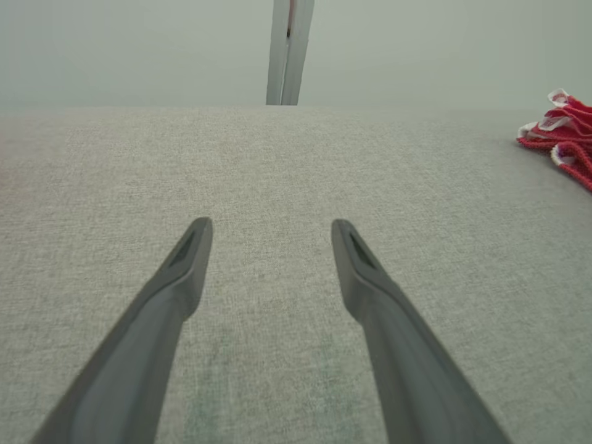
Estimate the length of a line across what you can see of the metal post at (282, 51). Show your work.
True size ~ 7.5 cm
Opposite edges: (269, 50), (305, 53)
Apparent size = sqrt((305 - 269)**2 + (53 - 50)**2) = 36 px
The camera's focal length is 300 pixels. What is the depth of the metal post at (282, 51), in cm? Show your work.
Depth = focal length * true size / apparent size = 300 * 7.5 / 36 = 62.5 cm
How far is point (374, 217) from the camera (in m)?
0.207
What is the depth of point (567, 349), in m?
0.149
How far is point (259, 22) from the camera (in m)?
0.567
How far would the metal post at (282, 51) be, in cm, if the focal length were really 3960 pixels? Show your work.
Depth = focal length * true size / apparent size = 3960 * 7.5 / 36 = 825.0 cm
